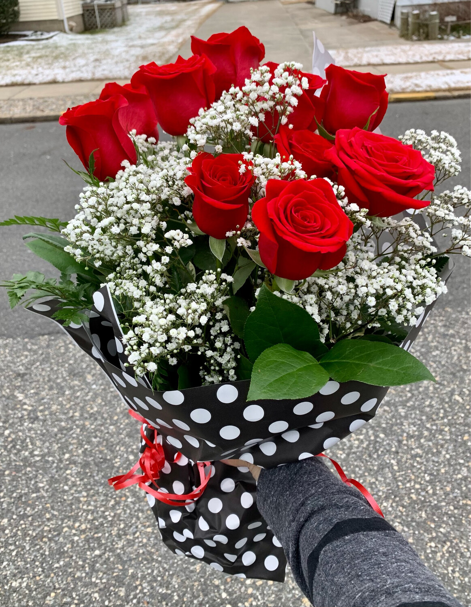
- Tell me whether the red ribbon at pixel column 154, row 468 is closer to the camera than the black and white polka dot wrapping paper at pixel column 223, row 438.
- nope
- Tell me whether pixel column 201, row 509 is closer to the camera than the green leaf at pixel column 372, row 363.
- nope
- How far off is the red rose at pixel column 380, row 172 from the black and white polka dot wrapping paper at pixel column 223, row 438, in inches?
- ~9.0in
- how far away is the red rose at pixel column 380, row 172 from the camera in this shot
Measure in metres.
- ~0.514m
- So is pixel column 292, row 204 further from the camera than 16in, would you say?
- yep
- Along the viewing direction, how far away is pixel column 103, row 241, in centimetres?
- ~55.6cm
